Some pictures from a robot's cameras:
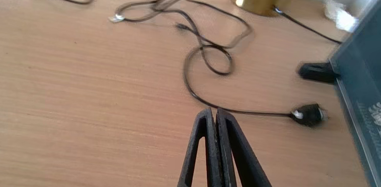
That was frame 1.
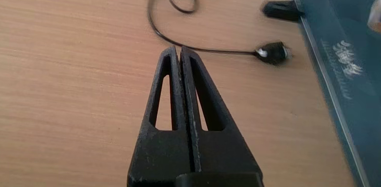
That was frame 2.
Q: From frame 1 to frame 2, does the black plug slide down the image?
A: no
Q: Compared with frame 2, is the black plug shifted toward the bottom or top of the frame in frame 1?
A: bottom
